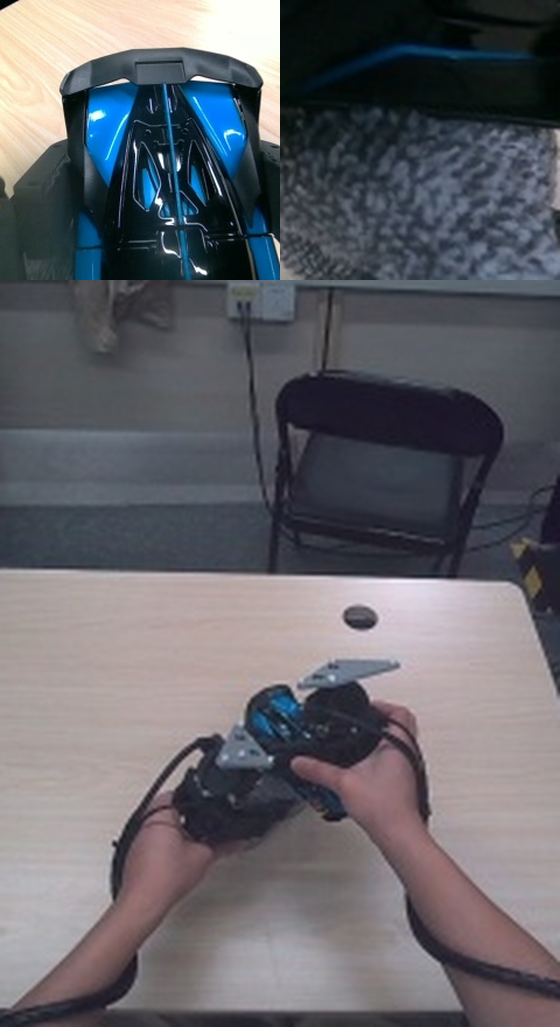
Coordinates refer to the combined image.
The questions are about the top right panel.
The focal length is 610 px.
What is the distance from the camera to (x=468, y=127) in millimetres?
78

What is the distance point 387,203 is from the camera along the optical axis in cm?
7.7

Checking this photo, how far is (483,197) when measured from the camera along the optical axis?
0.247 feet

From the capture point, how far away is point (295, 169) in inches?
3.21

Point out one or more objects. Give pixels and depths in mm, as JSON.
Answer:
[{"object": "grey speckled cloth", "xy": [435, 203], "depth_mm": 76}]

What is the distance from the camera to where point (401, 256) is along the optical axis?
77 mm

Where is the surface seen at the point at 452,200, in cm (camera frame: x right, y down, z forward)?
(0.4, 0.8, 7.5)

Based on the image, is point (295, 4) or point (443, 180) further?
point (443, 180)

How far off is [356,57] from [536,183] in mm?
28

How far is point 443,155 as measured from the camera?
0.253 ft

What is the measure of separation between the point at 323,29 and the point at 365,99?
28mm

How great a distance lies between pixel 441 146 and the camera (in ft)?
0.254

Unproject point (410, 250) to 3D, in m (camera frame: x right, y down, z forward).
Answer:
(-0.001, 0.014, 0.076)

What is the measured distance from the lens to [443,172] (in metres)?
0.076
